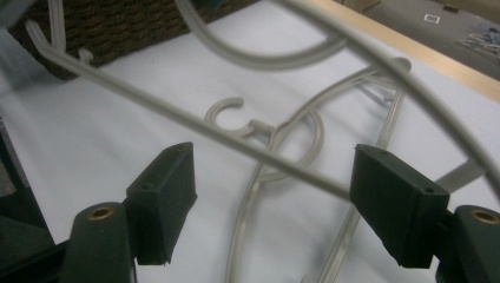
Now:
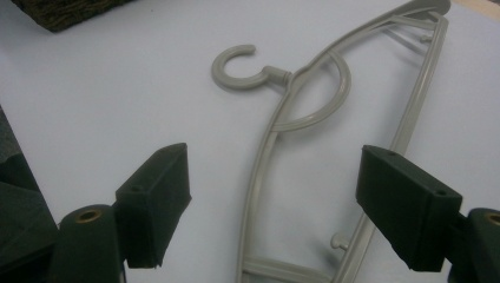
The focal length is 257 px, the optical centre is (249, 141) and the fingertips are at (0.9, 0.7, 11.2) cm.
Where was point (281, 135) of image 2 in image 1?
[263, 185]
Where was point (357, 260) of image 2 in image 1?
out of view
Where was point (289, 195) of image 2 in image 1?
[269, 239]
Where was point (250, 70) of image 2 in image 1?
[238, 122]
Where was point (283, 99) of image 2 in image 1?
[267, 150]
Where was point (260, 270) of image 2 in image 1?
out of view
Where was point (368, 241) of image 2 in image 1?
[336, 272]
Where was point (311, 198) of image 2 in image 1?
[288, 242]
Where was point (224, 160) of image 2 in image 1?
[213, 206]
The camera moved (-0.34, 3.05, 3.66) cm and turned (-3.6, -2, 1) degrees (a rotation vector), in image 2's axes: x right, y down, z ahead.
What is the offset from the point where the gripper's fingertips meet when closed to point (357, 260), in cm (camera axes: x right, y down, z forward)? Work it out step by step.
In image 1: out of view, so can't triangulate
Depth ~ 15.6 cm
Right of the camera = (x - centre x) * depth / focal length = (357 - 249) * 15.6 / 257 = 6.6 cm
Down from the camera = (y - centre y) * depth / focal length = (260 - 141) * 15.6 / 257 = 7.2 cm
From the fingertips = (right, down, depth) - fingertips = (6.6, 7.2, 15.6) - (0.9, 0.7, 11.2) = (5.7, 6.5, 4.4) cm
Is that point where the fingertips would close? no
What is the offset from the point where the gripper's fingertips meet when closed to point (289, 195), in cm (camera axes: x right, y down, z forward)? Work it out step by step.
In image 1: (269, 239)
Lens distortion: small
Corrected for the turn = (269, 239) rotated by (3.6, 2, -1) degrees = (279, 221)
Parallax in y = 221 - 195 = 26 px
Pixels from centre = 221 - 141 = 80 px
Depth = (focal length * move down - pixels from centre * move ahead) / parallax = (257 * 3.05 - 80 * 3.66) / 26 = (783.85 - 292.8) / 26 = 491.05 / 26 = 18.9 cm
Right of the camera = (x - centre x) * depth / focal length = (289 - 249) * 18.9 / 257 = 2.9 cm
Down from the camera = (y - centre y) * depth / focal length = (195 - 141) * 18.9 / 257 = 4.0 cm
From the fingertips = (right, down, depth) - fingertips = (2.9, 4.0, 18.9) - (0.9, 0.7, 11.2) = (2.0, 3.3, 7.7) cm
Is that point where the fingertips would close? no
